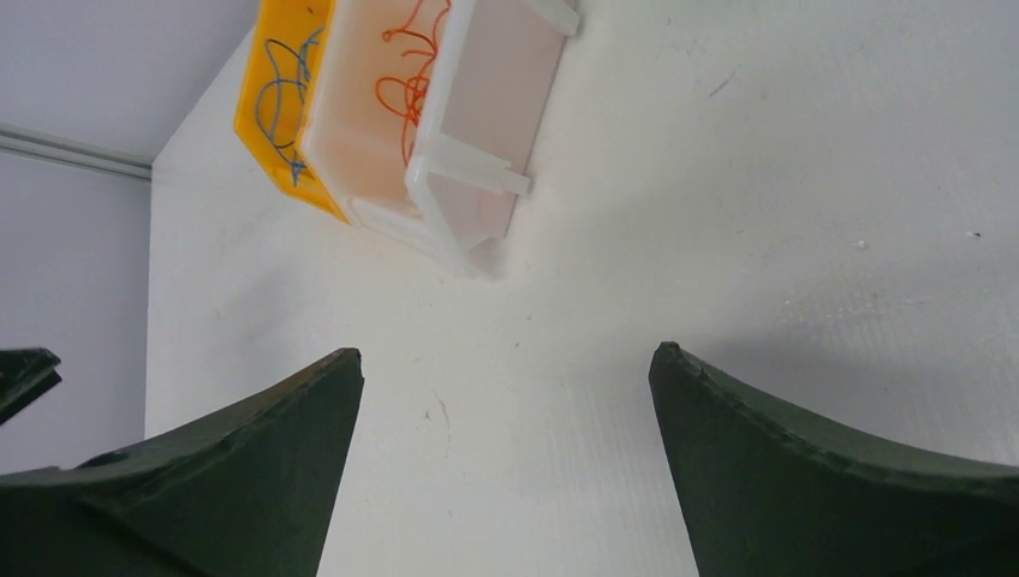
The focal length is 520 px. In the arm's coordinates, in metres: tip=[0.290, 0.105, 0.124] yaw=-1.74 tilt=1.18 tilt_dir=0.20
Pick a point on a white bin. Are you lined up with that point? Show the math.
White bin: pixel (429, 195)
Going straight down, the gripper lands at: (672, 362)
Offset right in the image ≈ -0.082 m
Offset up in the image ≈ 0.077 m
Image right, in the arm's axes = (cos(yaw), sin(yaw)) = (cos(-1.74), sin(-1.74)) = (-0.168, -0.986)
Image up, in the arm's axes = (-sin(yaw), cos(yaw)) = (0.986, -0.168)
Move = offset right * image right + offset up * image up = -0.082 * (-0.168, -0.986) + 0.077 * (0.986, -0.168) = (0.090, 0.068) m
New position = tip + move = (0.290, 0.105) + (0.090, 0.068) = (0.380, 0.173) m
Length of the move = sqrt(0.090^2 + 0.068^2) = 0.113 m
Lined up (within 0.02 m)? 0.113 >= 0.02, so no
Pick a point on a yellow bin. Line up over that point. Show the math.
Yellow bin: pixel (291, 27)
Going straight down, the gripper lands at: (672, 362)
Offset right in the image ≈ -0.254 m
Offset up in the image ≈ 0.253 m
Image right, in the arm's axes = (cos(yaw), sin(yaw)) = (cos(-1.74), sin(-1.74)) = (-0.168, -0.986)
Image up, in the arm's axes = (-sin(yaw), cos(yaw)) = (0.986, -0.168)
Move = offset right * image right + offset up * image up = -0.254 * (-0.168, -0.986) + 0.253 * (0.986, -0.168) = (0.292, 0.208) m
New position = tip + move = (0.290, 0.105) + (0.292, 0.208) = (0.582, 0.313) m
Length of the move = sqrt(0.292^2 + 0.208^2) = 0.359 m
Lined up to begin with (within 0.02 m)? 0.359 >= 0.02, so no
